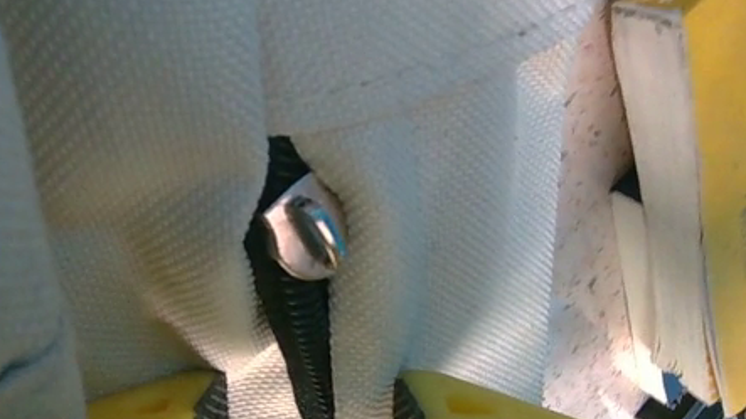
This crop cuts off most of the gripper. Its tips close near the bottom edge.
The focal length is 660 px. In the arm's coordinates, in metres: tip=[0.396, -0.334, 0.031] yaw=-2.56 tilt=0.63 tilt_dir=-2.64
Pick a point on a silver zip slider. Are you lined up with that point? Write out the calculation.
Silver zip slider: pixel (307, 231)
Spot straight below the gripper: (305, 399)
Error right in the picture ≈ 0.001 m
Error up in the picture ≈ 0.028 m
Picture right, in the arm's axes = (cos(yaw), sin(yaw)) = (cos(-2.56), sin(-2.56)) = (-0.836, -0.549)
Picture up, in the arm's axes = (-sin(yaw), cos(yaw)) = (0.549, -0.836)
Move = error right * picture right + error up * picture up = 0.001 * (-0.836, -0.549) + 0.028 * (0.549, -0.836) = (0.015, -0.024) m
Target = tip + move = (0.396, -0.334) + (0.015, -0.024) = (0.411, -0.358) m
Length of the move = sqrt(0.015^2 + (-0.024)^2) = 0.028 m
Lined up (within 0.02 m)? 0.028 >= 0.02, so no
